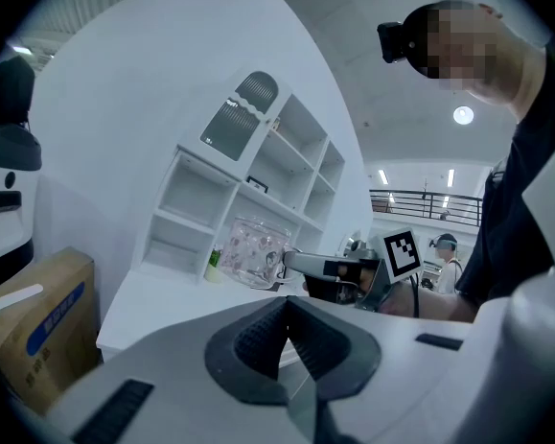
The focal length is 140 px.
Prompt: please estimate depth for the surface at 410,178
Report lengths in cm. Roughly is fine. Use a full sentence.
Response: The surface at 410,178 sits 427 centimeters from the camera.

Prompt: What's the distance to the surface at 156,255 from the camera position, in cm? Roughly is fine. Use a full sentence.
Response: The estimated depth of the surface at 156,255 from the camera is 60 centimeters.

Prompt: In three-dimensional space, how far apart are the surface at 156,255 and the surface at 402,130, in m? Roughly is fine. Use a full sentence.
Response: The distance from the surface at 156,255 to the surface at 402,130 is 6.36 meters.

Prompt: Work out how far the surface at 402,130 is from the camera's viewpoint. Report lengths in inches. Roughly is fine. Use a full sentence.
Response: Relative to the camera, the surface at 402,130 sits at a depth of 133 inches.

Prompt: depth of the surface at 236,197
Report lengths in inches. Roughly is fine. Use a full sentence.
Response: The estimated depth of the surface at 236,197 from the camera is 34 inches.

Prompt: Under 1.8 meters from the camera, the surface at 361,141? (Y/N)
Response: N

